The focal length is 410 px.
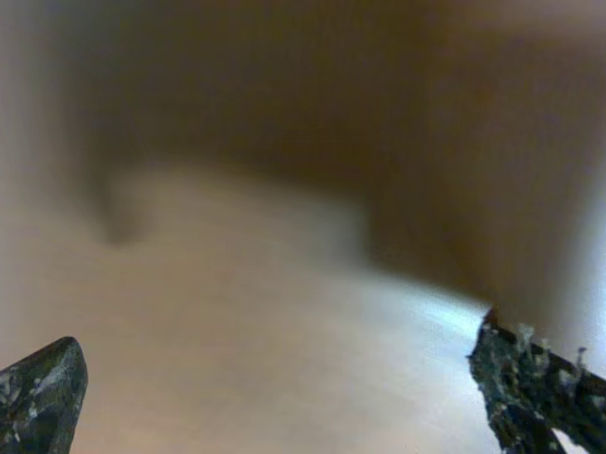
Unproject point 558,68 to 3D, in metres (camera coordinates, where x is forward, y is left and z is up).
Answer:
(0.068, -0.041, 0.025)

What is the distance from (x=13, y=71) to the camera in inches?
3.91

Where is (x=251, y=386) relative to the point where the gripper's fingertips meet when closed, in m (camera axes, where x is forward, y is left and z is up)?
(0.029, 0.010, -0.014)

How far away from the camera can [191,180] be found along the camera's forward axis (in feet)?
0.321

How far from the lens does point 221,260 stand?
0.106 metres

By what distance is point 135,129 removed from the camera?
96 mm

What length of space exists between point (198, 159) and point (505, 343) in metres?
0.080

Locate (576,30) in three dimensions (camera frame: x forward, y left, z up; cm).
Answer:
(6.5, -4.2, 3.0)

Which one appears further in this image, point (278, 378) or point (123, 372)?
point (123, 372)

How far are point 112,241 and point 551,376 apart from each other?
0.110m

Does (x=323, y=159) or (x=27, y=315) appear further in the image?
(x=27, y=315)

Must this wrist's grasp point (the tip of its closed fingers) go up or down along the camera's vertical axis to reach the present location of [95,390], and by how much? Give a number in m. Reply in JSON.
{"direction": "down", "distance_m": 0.029}

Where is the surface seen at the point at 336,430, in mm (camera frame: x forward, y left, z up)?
(121, -10, -60)

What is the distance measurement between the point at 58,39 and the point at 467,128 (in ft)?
0.302

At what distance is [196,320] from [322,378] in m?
0.040

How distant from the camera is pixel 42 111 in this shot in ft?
0.335

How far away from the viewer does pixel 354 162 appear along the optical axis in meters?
0.084

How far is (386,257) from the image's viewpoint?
0.300ft

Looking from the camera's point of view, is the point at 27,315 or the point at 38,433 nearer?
the point at 38,433

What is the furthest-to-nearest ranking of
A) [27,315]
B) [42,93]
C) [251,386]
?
[27,315], [251,386], [42,93]

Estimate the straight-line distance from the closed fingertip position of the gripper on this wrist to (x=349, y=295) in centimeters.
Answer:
2.5

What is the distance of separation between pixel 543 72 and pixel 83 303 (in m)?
0.138

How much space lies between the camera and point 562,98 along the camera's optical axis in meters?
0.069

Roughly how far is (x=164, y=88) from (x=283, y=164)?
32 mm

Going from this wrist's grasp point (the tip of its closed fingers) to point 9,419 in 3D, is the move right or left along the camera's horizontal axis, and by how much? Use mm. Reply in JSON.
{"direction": "left", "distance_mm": 45}

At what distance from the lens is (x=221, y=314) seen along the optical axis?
0.114 m

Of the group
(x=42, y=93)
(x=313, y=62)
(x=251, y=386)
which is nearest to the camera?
(x=313, y=62)
